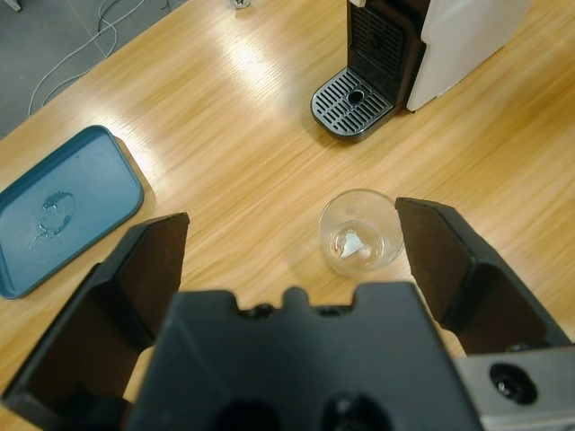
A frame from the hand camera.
Input: Camera-to-surface at (354, 277) range, in centimeters? Number only.
Output: 29.1
Input: whats closer to the camera the surface at (333, 123) or the surface at (137, 146)
Output: surface at (333, 123)
Input: From where this photo was taken, how far away is the surface at (329, 77), in centimeters? Number only.
Output: 36.6
